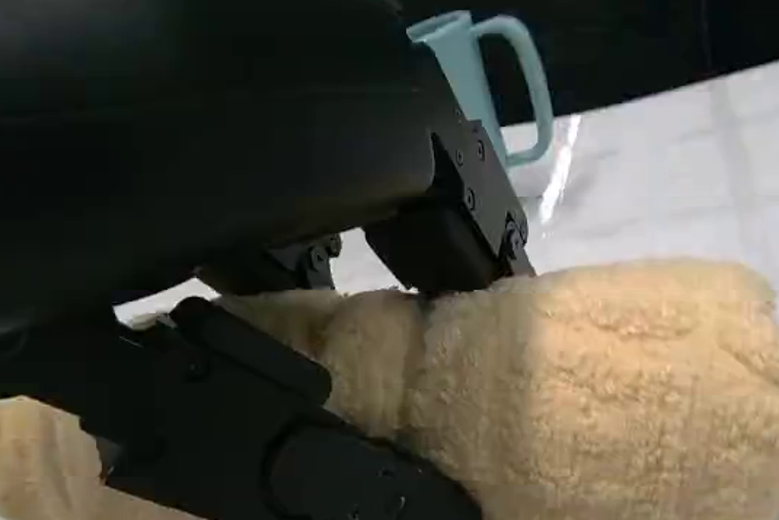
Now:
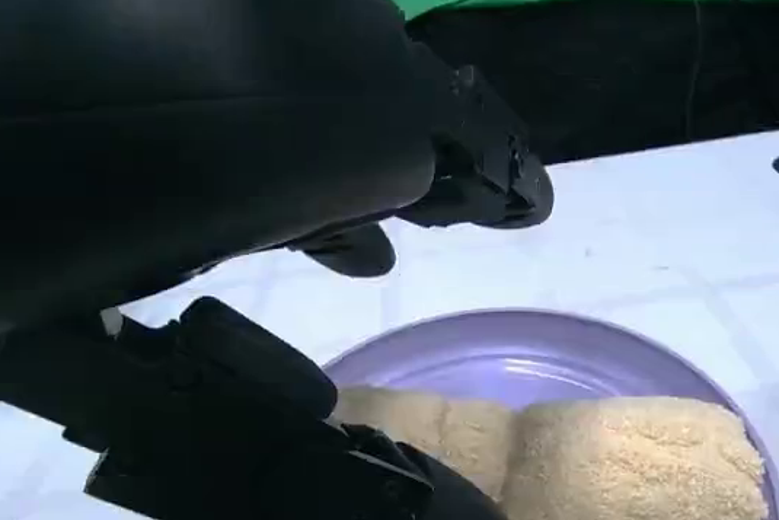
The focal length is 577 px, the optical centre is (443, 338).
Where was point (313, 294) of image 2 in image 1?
out of view
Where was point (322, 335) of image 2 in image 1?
out of view
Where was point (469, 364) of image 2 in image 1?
out of view
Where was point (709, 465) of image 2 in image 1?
moved
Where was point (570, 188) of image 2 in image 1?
out of view
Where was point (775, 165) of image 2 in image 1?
out of view
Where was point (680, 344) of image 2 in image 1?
out of view
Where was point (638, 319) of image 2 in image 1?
out of view
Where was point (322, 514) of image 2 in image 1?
on the gripper
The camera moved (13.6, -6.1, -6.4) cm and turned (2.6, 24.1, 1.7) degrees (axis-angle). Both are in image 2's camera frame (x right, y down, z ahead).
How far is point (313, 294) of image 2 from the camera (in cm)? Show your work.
Same point in image 1: out of view, so can't triangulate
Estimated depth ≈ 38.3 cm
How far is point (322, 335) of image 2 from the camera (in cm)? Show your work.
Same point in image 1: out of view, so can't triangulate
Estimated depth ≈ 34.3 cm
